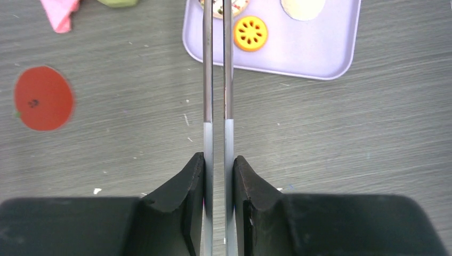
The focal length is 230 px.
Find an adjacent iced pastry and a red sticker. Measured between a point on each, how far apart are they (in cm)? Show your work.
Adjacent iced pastry: pixel (305, 13), depth: about 30.3 cm
Red sticker: pixel (44, 101), depth: about 30.3 cm
Difference across the image: about 36.5 cm
Depth difference = 30.3 - 30.3 = 0.0 cm
Total distance = sqrt(difference across the image^2 + depth difference^2) = sqrt(36.5^2 + 0.0^2) = 36.5 cm
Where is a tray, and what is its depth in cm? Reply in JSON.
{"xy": [306, 50], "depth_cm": 30.5}
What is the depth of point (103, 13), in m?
0.302
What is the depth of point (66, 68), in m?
0.303
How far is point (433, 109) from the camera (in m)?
0.312
